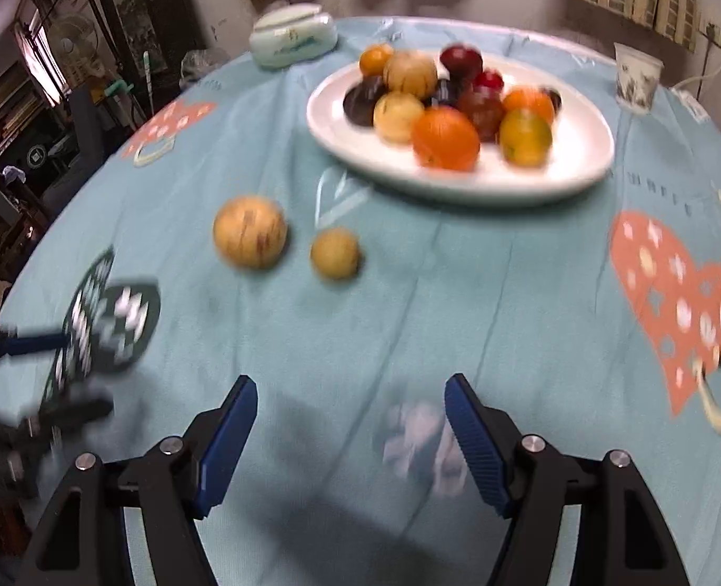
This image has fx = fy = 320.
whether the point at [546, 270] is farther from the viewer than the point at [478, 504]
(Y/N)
Y
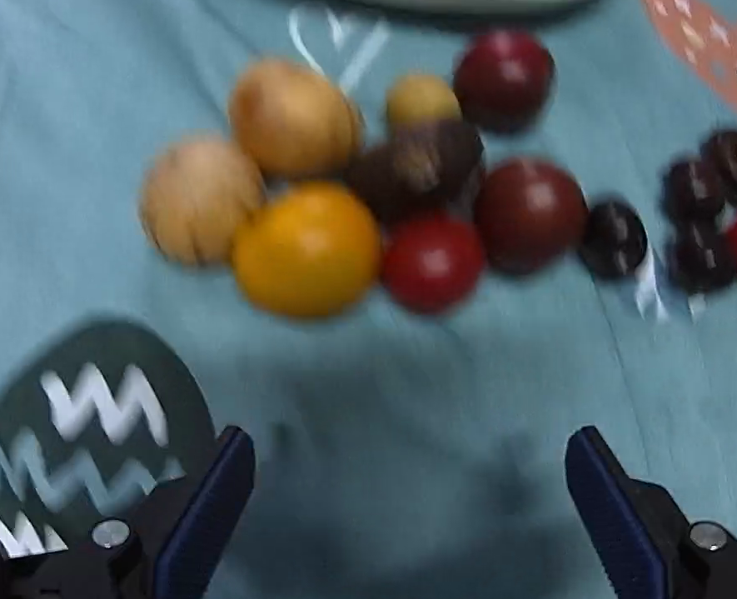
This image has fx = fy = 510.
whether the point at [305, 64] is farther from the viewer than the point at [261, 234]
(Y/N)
Y
